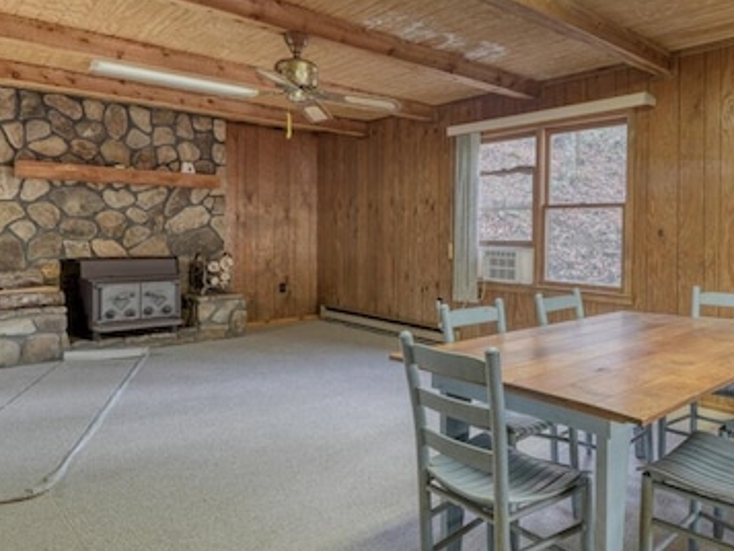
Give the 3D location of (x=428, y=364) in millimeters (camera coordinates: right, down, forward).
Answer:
(193, 262, 1743)

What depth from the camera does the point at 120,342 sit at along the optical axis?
238 inches

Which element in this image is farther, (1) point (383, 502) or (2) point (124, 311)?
(2) point (124, 311)

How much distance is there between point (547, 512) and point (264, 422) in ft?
6.37

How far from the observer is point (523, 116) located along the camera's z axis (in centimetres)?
487

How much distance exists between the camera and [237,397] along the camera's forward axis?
14.5ft

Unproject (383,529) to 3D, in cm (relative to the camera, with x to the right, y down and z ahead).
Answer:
(9, 103, 246)

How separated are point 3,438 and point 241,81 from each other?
2.91 metres

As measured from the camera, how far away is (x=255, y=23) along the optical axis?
10.8 ft

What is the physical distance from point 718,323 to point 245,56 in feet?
12.2

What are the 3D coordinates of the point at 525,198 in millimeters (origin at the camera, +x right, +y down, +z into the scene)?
(1462, -710, 5133)

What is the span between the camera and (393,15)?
3.39 metres

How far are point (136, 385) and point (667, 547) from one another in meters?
3.94

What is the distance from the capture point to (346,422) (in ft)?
12.3

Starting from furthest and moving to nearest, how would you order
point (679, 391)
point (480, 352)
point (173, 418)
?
point (173, 418)
point (480, 352)
point (679, 391)

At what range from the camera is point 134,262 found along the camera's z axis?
6279 millimetres

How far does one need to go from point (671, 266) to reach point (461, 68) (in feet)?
6.97

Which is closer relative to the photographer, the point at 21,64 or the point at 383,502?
the point at 383,502

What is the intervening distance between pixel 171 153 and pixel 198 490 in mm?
4580

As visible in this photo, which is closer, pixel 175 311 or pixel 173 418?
pixel 173 418

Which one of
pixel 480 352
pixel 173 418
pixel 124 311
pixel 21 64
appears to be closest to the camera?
pixel 480 352

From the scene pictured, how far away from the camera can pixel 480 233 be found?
5.57m

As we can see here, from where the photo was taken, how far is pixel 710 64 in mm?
3587
